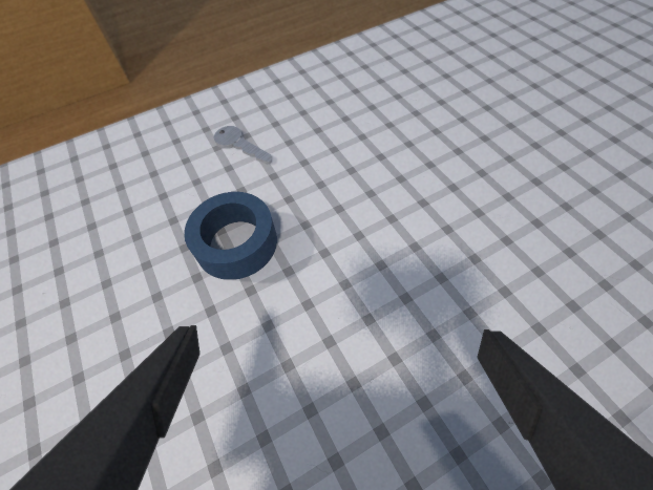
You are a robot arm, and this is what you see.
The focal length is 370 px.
Let me know the depth of the key at x=237, y=142.
(A) 26.9 cm (B) 48.8 cm
-> A
how far the key at x=237, y=142 from the spot at x=342, y=86
(A) 10.0 cm (B) 2.4 cm (C) 3.9 cm (D) 6.2 cm
-> A
Estimate depth: the spot at x=515, y=184.
(A) 12.8 cm (B) 23.9 cm (C) 44.8 cm
-> B
Pick the farther one: the spot at x=342, y=86 or the spot at x=127, y=32.
(A) the spot at x=342, y=86 (B) the spot at x=127, y=32
-> B
Depth reading at the spot at x=190, y=100?
(A) 30.3 cm (B) 18.3 cm (C) 11.0 cm (D) 50.3 cm
-> A
